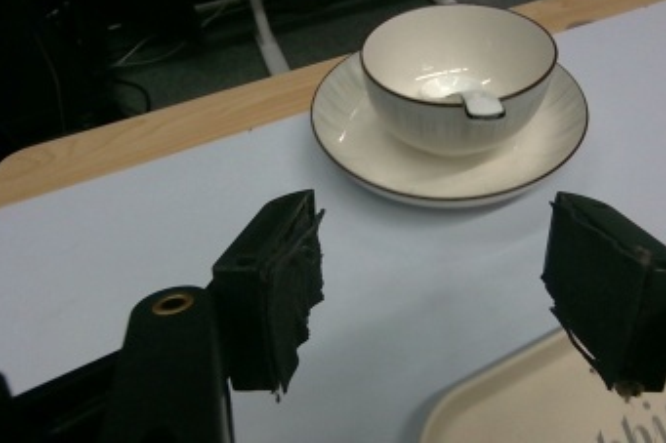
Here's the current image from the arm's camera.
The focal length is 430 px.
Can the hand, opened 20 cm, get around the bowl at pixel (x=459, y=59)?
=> yes
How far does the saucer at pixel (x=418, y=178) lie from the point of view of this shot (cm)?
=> around 27.3 cm
